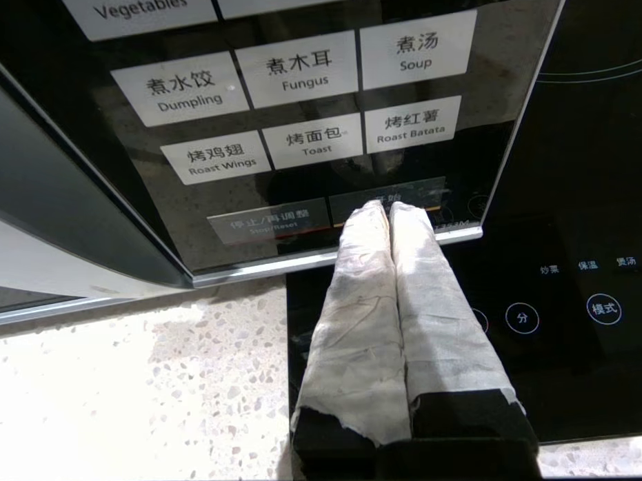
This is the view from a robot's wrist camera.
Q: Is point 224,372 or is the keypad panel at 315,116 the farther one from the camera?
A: Point 224,372 is more distant.
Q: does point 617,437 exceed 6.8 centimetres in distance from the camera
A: Yes.
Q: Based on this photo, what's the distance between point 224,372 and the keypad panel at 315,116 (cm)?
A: They're about 12.0 centimetres apart.
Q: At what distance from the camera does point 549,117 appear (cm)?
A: Point 549,117 sits about 20.4 centimetres away.
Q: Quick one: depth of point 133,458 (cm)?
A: 16.9 centimetres, roughly.
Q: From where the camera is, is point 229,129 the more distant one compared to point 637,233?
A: No.
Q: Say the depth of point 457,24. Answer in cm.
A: Roughly 8.4 centimetres.
